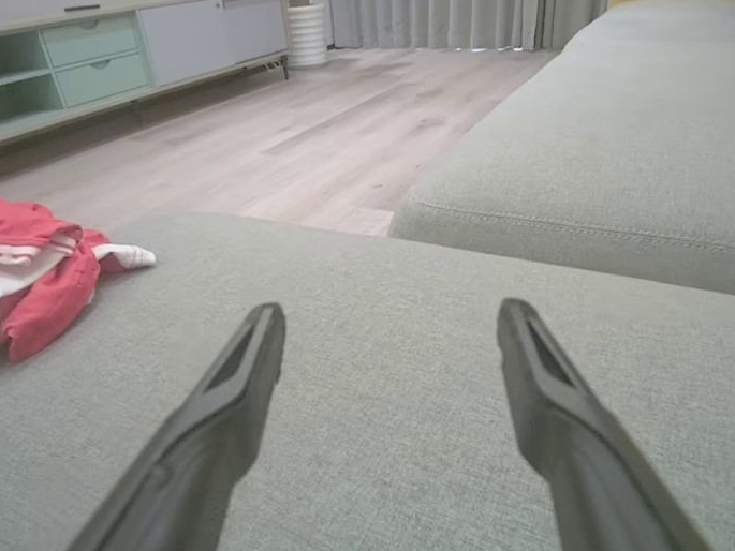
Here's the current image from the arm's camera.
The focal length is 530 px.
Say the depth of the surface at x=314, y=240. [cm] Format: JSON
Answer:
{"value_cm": 48.6}
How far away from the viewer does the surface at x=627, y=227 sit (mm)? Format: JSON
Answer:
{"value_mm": 520}
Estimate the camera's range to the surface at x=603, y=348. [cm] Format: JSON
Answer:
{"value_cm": 29.7}
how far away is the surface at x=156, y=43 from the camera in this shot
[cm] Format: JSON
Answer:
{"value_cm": 235.3}
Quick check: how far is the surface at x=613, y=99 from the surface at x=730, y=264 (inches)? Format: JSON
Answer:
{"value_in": 16.6}
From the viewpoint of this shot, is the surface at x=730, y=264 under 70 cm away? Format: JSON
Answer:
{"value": true}
